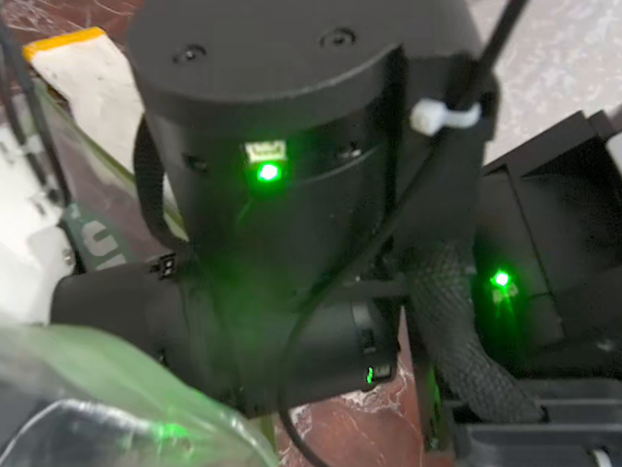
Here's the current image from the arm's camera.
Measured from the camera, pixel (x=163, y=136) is 10 centimeters away.
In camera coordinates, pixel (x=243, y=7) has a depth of 10 centimeters.
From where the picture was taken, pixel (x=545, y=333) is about 14 centimeters away.
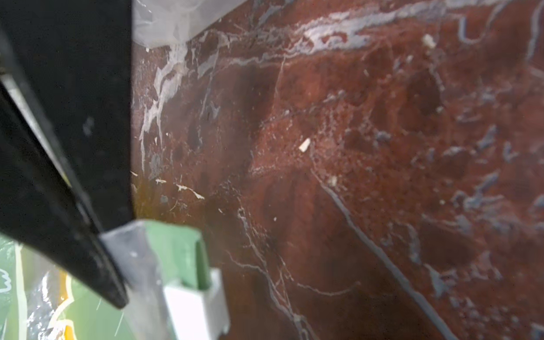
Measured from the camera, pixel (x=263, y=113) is 13 centimeters away.
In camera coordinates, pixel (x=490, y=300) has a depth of 8 centimeters.
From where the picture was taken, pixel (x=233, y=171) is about 14 centimeters away.
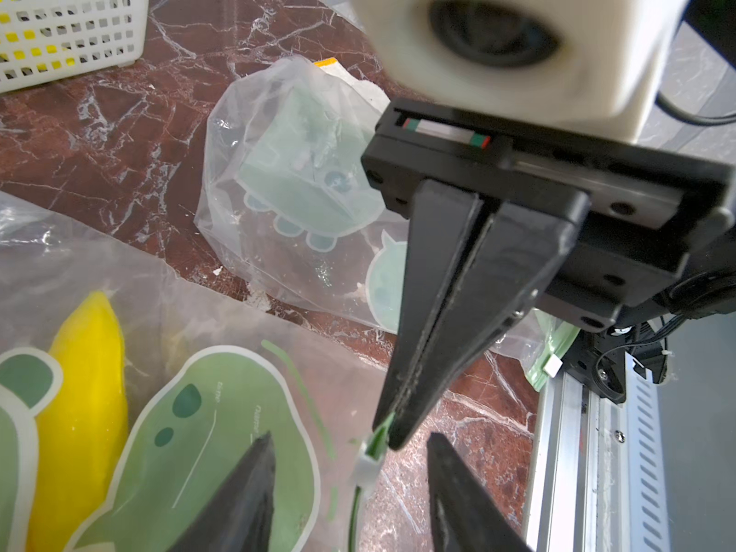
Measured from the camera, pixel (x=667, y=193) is 9 centimeters away.
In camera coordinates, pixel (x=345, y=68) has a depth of 43 centimeters.
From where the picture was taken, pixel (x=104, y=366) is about 15 centimeters away.
